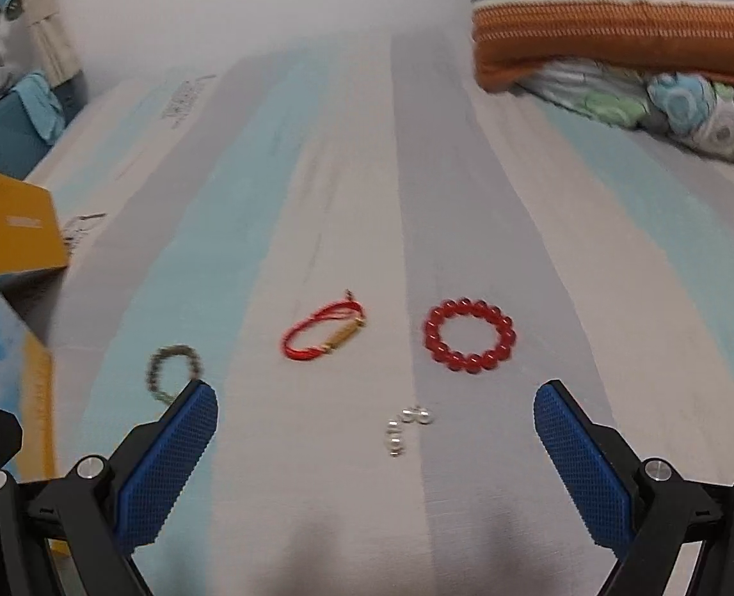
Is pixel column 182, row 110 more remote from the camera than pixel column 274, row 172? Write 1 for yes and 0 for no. 1
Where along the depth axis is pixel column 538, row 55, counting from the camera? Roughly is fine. about 59 centimetres
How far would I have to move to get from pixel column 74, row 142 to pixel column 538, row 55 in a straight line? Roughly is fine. about 113 centimetres
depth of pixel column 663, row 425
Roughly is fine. about 23 centimetres
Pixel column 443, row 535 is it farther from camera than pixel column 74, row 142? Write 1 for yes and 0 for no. 0
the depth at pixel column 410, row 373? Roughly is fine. about 30 centimetres
